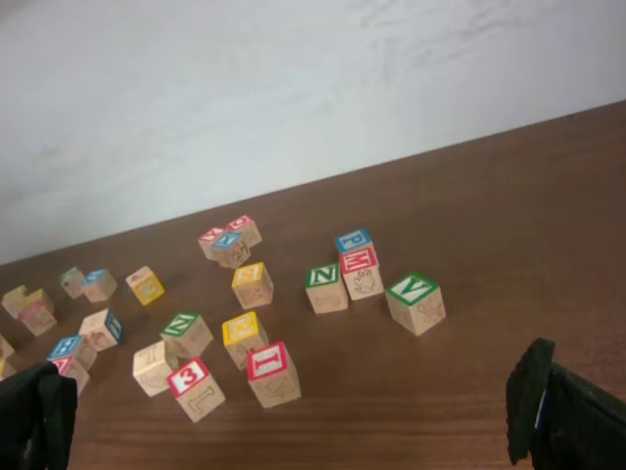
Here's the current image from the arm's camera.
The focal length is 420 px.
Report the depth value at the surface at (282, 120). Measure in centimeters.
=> About 59.4 cm
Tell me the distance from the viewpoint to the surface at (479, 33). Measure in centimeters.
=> About 51.8 cm
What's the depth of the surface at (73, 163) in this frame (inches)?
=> About 26.1 in
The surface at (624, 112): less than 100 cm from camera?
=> Yes
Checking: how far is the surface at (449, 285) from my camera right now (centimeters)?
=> About 36.3 cm
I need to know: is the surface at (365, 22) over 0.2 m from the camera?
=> Yes
